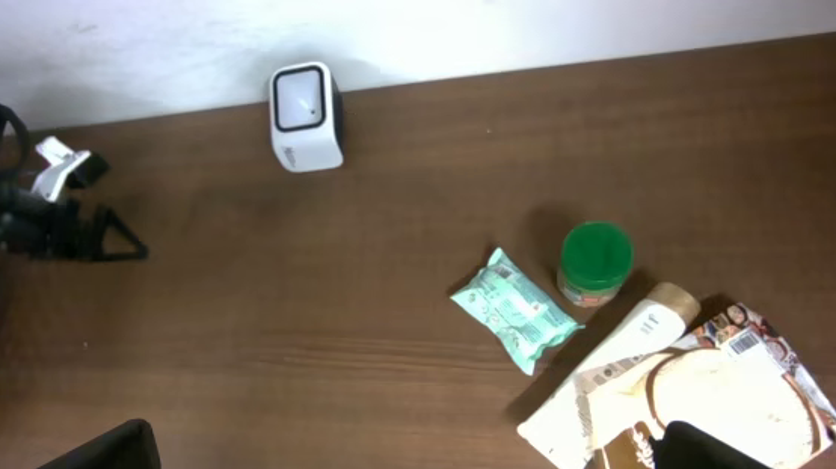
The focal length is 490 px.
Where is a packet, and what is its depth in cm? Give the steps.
Position in the image: (500, 299)
Edge pixels: (478, 275), (549, 346)
Size in the image = sqrt((549 - 478)^2 + (346 - 275)^2) = 100 px
True size ≈ 11.0 cm
Distance = focal length * true size / size in the image = 490 * 11.0 / 100 = 53.9 cm
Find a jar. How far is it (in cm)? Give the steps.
Position in the image: (596, 248)
Edge pixels: (587, 306), (604, 222)
Size in the image = sqrt((604 - 587)^2 + (306 - 222)^2) = 86 px
True size ≈ 9.0 cm
Distance = focal length * true size / size in the image = 490 * 9.0 / 86 = 51.3 cm
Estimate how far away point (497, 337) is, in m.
0.550
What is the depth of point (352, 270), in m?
0.625
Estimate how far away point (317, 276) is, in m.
0.632
